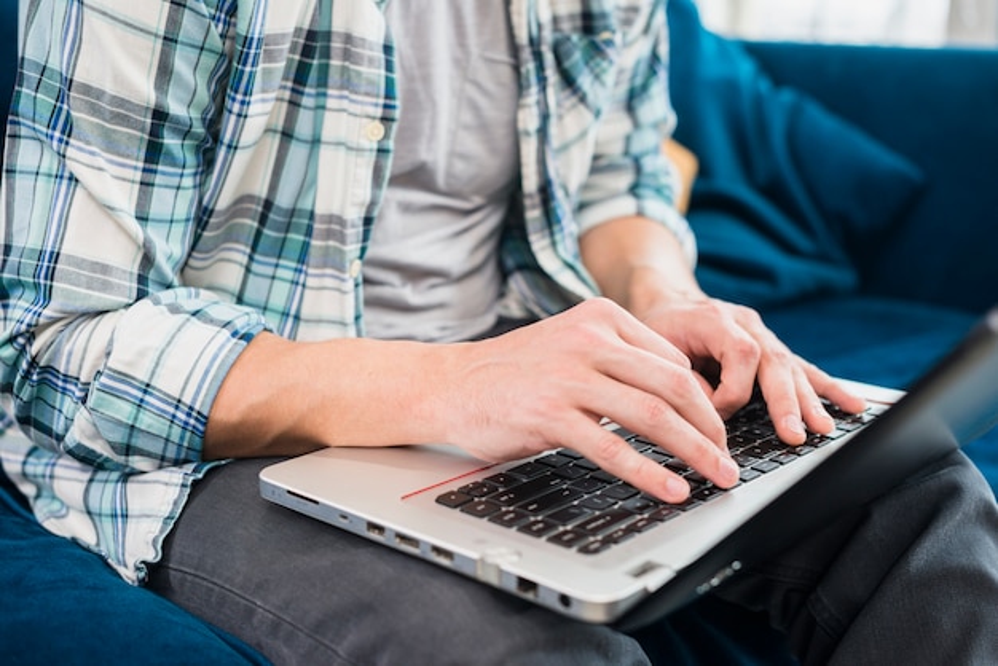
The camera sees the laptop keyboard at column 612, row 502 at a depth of 43 inches.
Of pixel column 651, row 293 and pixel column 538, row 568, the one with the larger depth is pixel column 651, row 293.
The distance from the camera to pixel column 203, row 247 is 52 inches.
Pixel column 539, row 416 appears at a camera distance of 44 inches.
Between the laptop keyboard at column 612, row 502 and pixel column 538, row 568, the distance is 4 inches.
